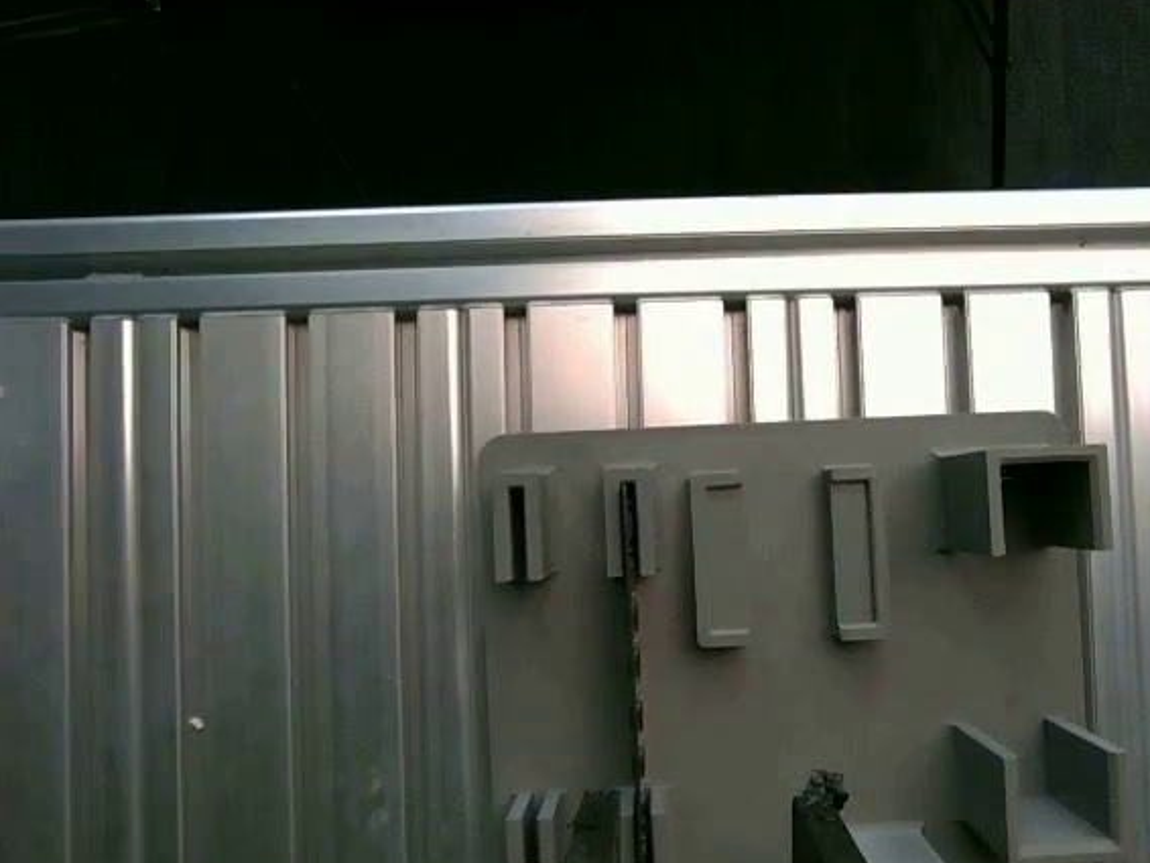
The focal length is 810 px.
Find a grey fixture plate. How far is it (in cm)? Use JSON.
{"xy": [976, 644], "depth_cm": 28.0}
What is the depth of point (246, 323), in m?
0.290
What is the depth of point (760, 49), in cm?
109.8
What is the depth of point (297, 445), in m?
0.290
